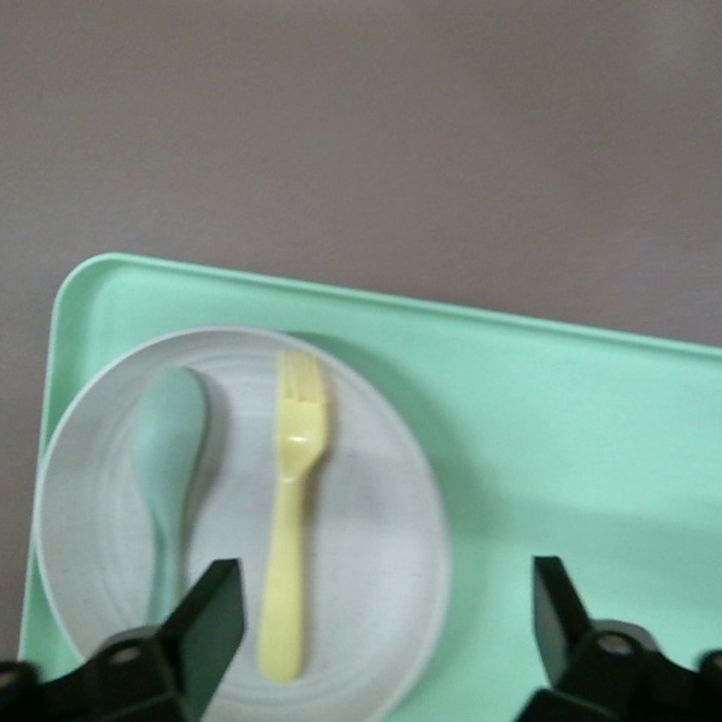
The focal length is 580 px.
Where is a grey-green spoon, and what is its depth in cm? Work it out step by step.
Pixel: (173, 405)
Edge pixels: (155, 622), (174, 368)
Span in pixels = √((174 − 155)² + (622 − 368)²) = 255 px
Physical span ≈ 12.5 cm
Distance = focal length × physical span / span in pixels = 580 × 12.5 / 255 = 28.4 cm
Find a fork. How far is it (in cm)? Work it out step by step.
Pixel: (300, 387)
Edge pixels: (282, 682), (306, 352)
Span in pixels = √((306 − 282)² + (682 − 352)²) = 331 px
Physical span ≈ 15.9 cm
Distance = focal length × physical span / span in pixels = 580 × 15.9 / 331 = 27.9 cm
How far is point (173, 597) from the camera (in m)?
0.282
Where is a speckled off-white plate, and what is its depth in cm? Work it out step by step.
Pixel: (378, 594)
Edge pixels: (36, 524), (444, 524)
Span in pixels = 444 − 36 = 408 px
Physical span ≈ 18.8 cm
Distance = focal length × physical span / span in pixels = 580 × 18.8 / 408 = 26.7 cm
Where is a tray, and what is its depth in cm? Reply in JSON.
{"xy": [712, 489], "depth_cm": 24.3}
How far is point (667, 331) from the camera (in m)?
0.245
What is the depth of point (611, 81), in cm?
24.3
